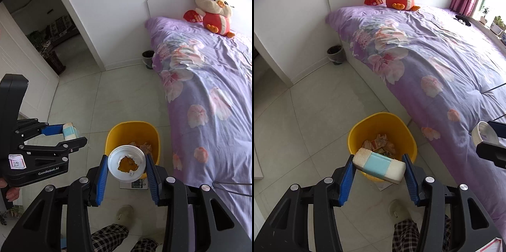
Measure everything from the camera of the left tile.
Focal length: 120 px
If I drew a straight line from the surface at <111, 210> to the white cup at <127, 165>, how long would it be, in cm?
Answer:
38.8
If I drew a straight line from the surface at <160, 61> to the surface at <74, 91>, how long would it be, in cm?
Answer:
111.6
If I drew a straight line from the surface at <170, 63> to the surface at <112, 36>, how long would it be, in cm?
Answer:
78.8
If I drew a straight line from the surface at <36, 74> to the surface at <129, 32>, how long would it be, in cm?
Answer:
120.6
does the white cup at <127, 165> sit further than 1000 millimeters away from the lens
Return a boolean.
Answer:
false
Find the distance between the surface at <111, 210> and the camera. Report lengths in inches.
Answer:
26.4
